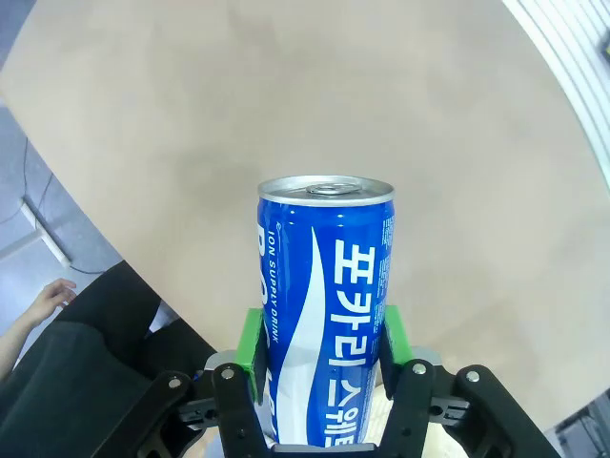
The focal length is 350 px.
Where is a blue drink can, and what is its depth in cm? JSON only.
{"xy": [325, 226], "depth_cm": 10.4}
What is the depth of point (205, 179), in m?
0.404
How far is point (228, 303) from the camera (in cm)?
46.6
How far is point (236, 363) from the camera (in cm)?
10.8
